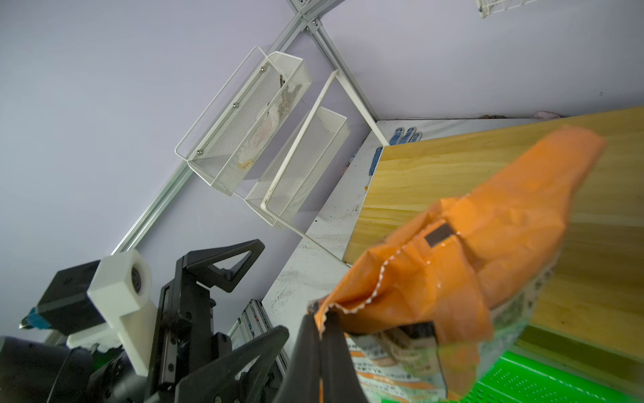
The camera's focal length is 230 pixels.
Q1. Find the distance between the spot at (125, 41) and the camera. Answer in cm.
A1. 47 cm

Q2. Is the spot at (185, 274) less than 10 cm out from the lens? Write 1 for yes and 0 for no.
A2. 0

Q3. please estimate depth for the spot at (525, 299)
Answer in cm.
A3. 9 cm

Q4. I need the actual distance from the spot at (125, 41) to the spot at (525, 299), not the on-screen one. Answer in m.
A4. 0.70 m

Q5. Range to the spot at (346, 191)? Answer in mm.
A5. 737 mm

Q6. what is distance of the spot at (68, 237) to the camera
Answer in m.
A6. 0.49 m

